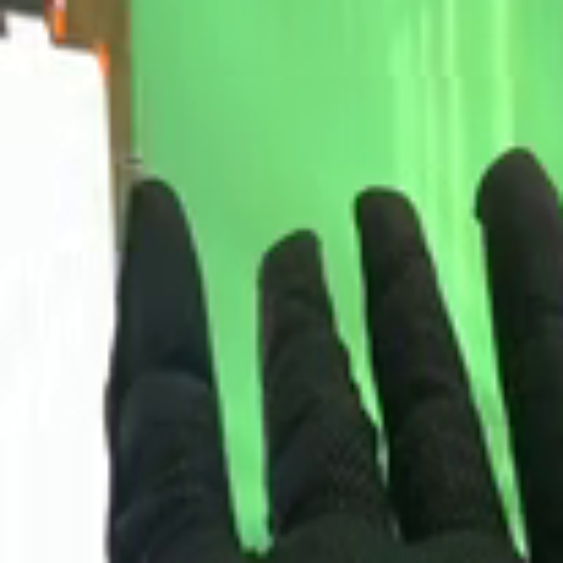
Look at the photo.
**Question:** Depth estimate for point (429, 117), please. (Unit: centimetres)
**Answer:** 126.1 centimetres

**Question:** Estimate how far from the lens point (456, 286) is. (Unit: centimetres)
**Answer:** 131.8 centimetres

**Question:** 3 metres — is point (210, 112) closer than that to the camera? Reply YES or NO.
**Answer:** YES

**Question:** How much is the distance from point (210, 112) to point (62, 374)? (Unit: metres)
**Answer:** 0.970 metres

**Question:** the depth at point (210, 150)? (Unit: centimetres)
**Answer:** 133.1 centimetres

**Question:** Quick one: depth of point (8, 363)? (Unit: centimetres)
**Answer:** 32.4 centimetres

